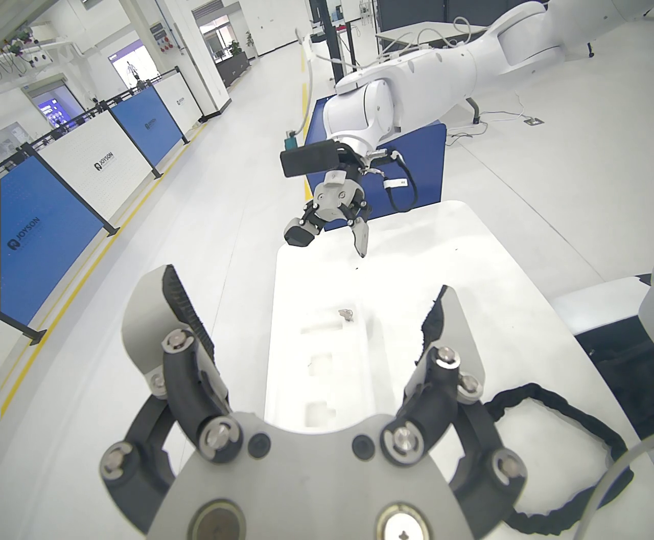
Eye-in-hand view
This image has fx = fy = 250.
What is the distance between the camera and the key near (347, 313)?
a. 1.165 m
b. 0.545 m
b
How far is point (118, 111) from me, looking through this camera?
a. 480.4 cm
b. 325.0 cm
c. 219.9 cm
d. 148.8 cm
b
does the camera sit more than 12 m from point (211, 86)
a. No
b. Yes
a
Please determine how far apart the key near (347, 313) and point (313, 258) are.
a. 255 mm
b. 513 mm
a
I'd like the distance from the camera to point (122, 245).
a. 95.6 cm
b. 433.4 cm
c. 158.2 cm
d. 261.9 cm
d
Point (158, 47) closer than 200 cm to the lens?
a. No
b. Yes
a
